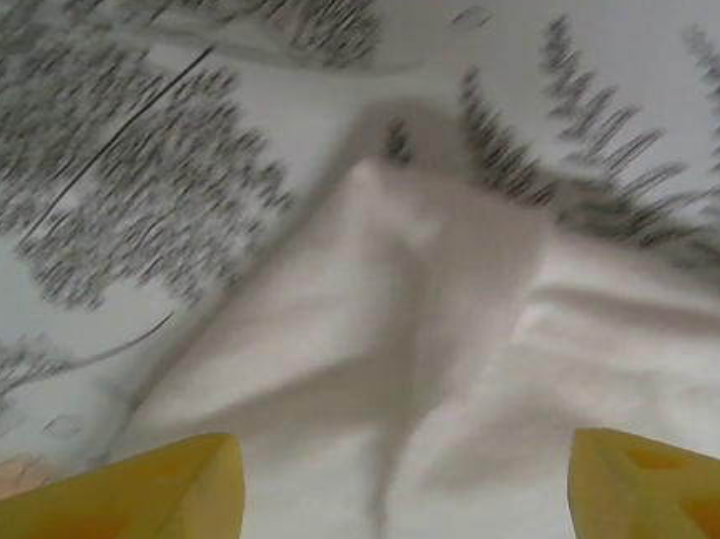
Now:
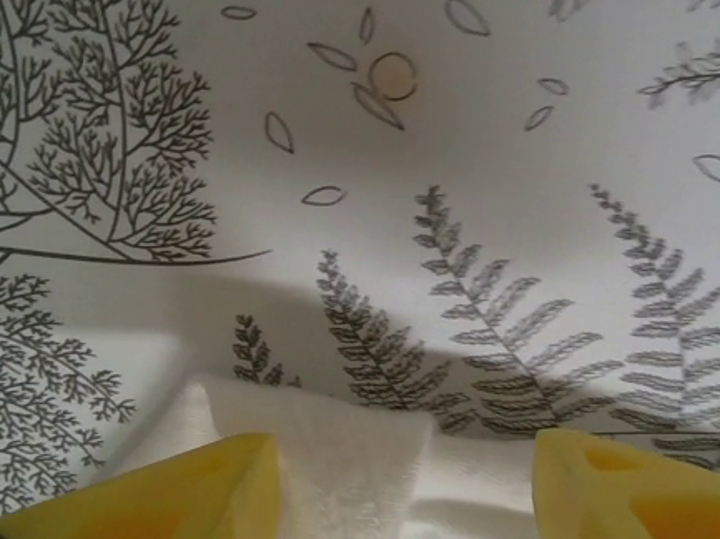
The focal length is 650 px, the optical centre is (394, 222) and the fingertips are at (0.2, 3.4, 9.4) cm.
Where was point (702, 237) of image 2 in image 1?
out of view
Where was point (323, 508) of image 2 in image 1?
[461, 282]
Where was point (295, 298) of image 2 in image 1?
[439, 107]
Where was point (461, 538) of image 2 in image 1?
[572, 316]
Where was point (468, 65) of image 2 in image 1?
out of view
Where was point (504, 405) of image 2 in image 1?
[603, 222]
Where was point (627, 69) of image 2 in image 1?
out of view
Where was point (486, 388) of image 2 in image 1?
[588, 207]
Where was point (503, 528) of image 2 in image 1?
[608, 309]
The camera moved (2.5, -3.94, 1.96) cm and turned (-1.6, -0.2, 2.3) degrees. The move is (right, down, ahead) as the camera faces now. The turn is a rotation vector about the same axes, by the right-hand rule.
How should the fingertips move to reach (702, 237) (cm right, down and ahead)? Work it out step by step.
Same point in image 1: out of view, so can't triangulate
Depth by eye ≈ 11.6 cm
Right of the camera = (x − centre x) × depth ÷ focal length = (702 − 394) × 11.6 ÷ 650 = 5.5 cm
Down from the camera = (y − centre y) × depth ÷ focal length = (237 − 222) × 11.6 ÷ 650 = 0.3 cm
Offset = (right, down, depth) − fingertips = (5.5, 0.3, 11.6) − (0.2, 3.4, 9.4) = (5.3, -3.1, 2.2) cm
Between the fingers? no
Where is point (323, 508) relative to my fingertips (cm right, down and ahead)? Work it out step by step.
Same point in image 1: (461, 282)
Lens distortion: small
Corrected for the turn = (461, 282) rotated by (1.6, 0.2, -2.3) degrees = (465, 261)
Disparity in y = 261 − 508 = -247 px
Pixels from centre = 261 − 222 = 39 px
Depth = (focal length × move down − pixels from centre × move ahead) ÷ disparity = (650 × (-3.94) − 39 × 1.96) ÷ (-247) = (-2561 − 76.44) ÷ (-247) = -2637.44 ÷ (-247) = 10.7 cm
Right of the camera = (x − centre x) × depth ÷ focal length = (323 − 394) × 10.7 ÷ 650 = -1.2 cm
Down from the camera = (y − centre y) × depth ÷ focal length = (508 − 222) × 10.7 ÷ 650 = 4.7 cm
Offset = (right, down, depth) − fingertips = (-1.2, 4.7, 10.7) − (0.2, 3.4, 9.4) = (-1.4, 1.3, 1.3) cm
Between the fingers? maybe
